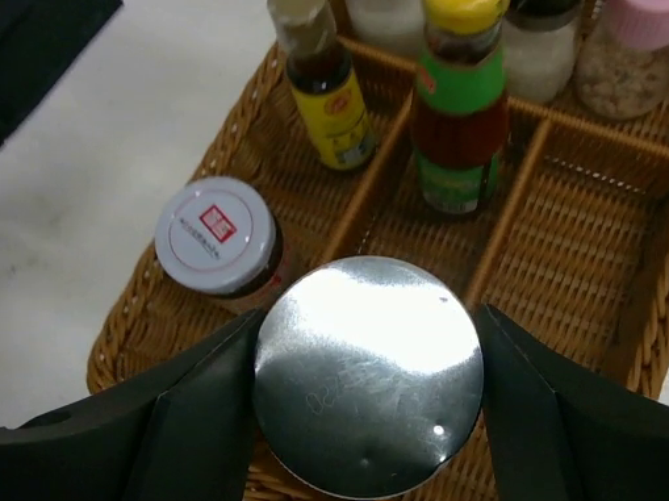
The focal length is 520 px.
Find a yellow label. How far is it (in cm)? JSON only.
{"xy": [335, 116], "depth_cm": 30.0}
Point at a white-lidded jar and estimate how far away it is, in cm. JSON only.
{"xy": [221, 246], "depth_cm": 26.5}
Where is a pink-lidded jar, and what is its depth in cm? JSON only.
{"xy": [630, 57], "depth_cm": 30.2}
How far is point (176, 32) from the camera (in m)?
0.445
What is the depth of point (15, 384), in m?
0.360
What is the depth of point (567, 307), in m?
0.329
